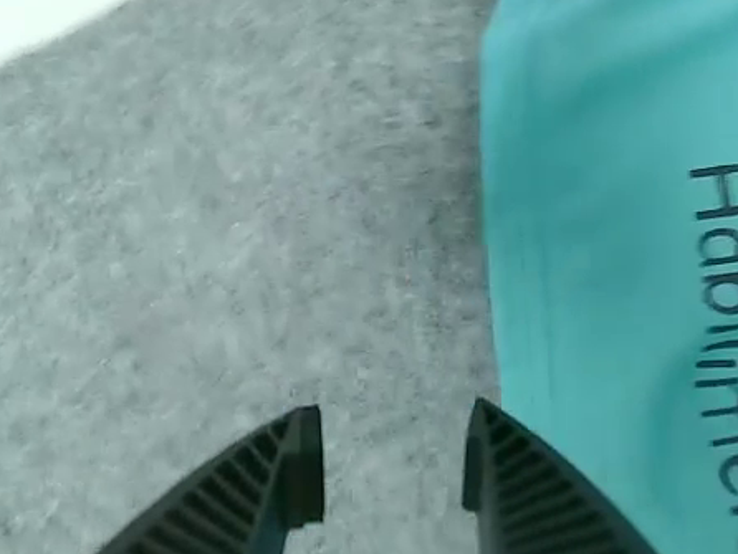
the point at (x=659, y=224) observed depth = 22.3 centimeters
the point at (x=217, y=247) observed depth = 24.5 centimeters
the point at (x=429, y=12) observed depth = 24.6 centimeters
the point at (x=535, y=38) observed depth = 23.4 centimeters
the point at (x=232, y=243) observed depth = 24.5 centimeters
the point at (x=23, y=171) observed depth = 25.8 centimeters
